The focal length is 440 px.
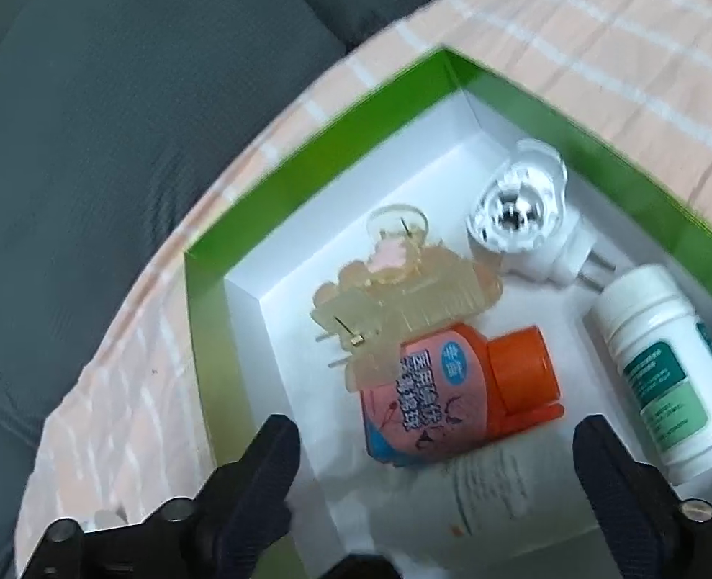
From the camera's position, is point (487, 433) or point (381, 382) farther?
point (381, 382)

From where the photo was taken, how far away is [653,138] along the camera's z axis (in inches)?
7.06

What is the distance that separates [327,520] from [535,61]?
0.962 feet

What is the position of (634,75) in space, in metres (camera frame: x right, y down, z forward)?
(0.153, -0.127, 0.197)

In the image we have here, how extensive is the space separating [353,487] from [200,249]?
15.3cm

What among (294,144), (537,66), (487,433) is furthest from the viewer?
(294,144)

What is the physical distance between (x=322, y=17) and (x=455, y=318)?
33.8 centimetres

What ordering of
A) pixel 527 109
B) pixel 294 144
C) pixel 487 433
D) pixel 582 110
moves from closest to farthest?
pixel 487 433
pixel 527 109
pixel 582 110
pixel 294 144

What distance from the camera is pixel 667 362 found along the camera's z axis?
0.366 feet

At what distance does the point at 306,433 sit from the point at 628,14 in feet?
1.076

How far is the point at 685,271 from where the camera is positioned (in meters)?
0.122

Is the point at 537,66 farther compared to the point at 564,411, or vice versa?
the point at 537,66

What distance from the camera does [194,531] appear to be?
0.069 metres

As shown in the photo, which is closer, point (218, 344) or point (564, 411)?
point (564, 411)

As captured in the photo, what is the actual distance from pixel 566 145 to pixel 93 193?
0.369 metres

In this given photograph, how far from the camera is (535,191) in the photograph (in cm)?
16.6

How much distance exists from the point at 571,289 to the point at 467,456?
0.087 metres

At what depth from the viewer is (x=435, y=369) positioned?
0.161m

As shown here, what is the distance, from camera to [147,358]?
365mm

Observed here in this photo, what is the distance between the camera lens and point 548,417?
142 millimetres

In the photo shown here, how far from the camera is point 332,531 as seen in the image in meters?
0.185

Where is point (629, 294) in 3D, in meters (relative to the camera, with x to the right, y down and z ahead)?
(0.092, 0.001, 0.131)

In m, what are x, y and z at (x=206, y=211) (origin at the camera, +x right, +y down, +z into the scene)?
(-0.135, -0.069, 0.379)
